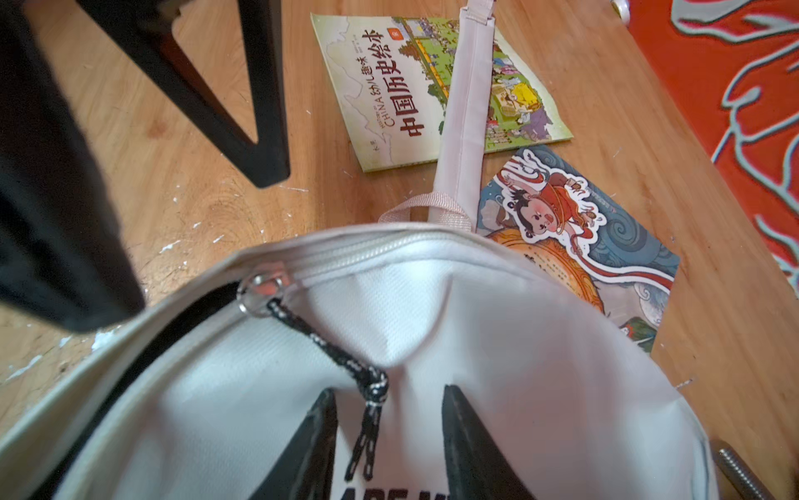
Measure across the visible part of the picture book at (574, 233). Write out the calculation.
True size: about 17.4 cm
Edge pixels: (494, 177), (667, 299)
Size in pixels = sqrt((667 - 494)^2 + (299 - 177)^2) = 212 px
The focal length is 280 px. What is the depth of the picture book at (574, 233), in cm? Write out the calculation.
Distance from the camera = focal length * true size / size in pixels = 280 * 17.4 / 212 = 23.0 cm
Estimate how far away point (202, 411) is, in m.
0.083
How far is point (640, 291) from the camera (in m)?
0.234
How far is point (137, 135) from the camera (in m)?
0.199
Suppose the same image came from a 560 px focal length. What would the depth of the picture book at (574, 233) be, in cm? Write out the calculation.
Distance from the camera = focal length * true size / size in pixels = 560 * 17.4 / 212 = 46.0 cm
